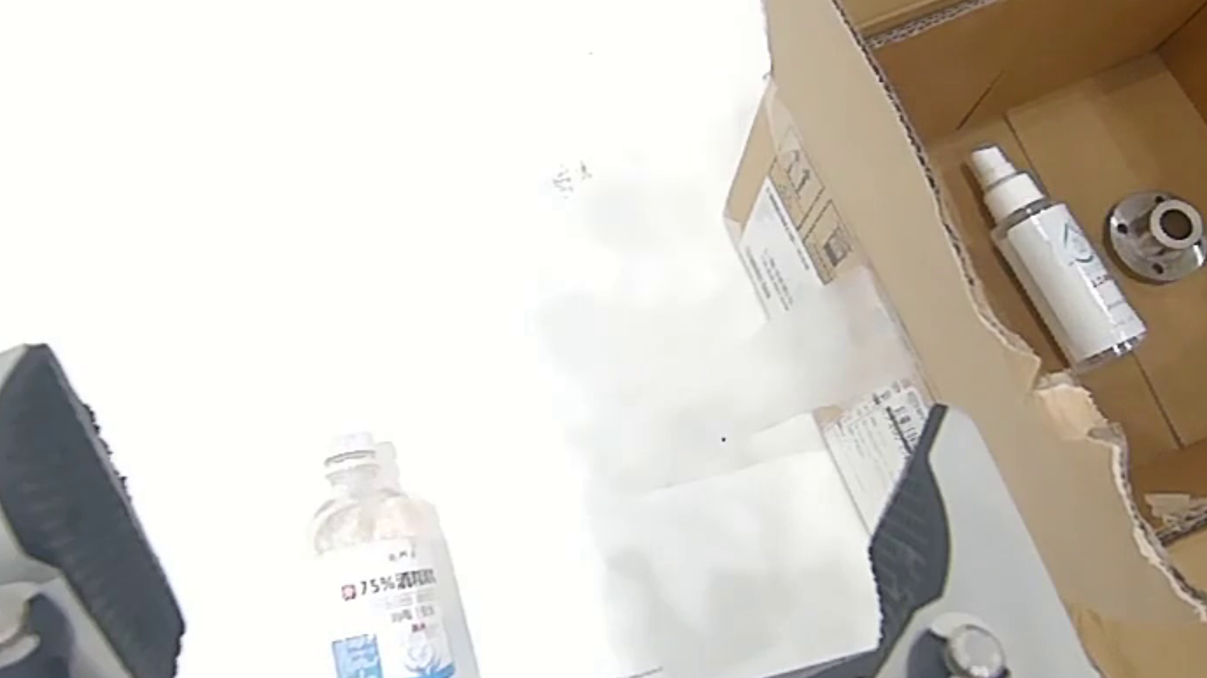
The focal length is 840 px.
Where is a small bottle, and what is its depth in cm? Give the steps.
Pixel: (1071, 284)
Opposite edges: (985, 148), (1115, 356)
Apparent size = √((1115 − 985)² + (356 − 148)²) = 245 px
Actual size ≈ 13.4 cm
Depth = focal length × actual size / apparent size = 840 × 13.4 / 245 = 45.9 cm
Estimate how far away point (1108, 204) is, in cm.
47.9
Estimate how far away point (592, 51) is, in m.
0.523
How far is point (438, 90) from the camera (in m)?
0.523
